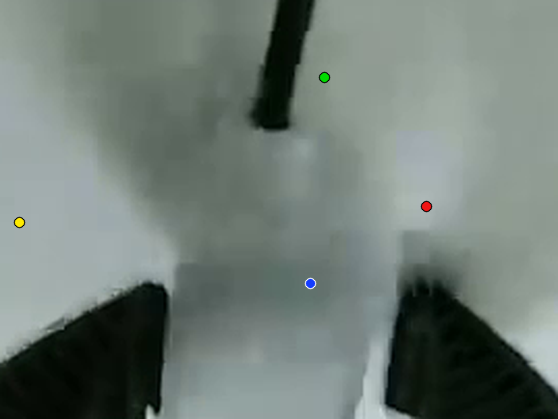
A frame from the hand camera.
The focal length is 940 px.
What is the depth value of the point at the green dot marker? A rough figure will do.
Approximately 114 millimeters.
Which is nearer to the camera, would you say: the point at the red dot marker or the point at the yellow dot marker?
The point at the red dot marker.
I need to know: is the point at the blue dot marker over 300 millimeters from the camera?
No.
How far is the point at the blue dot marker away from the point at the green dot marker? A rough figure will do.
Approximately 28 millimeters.
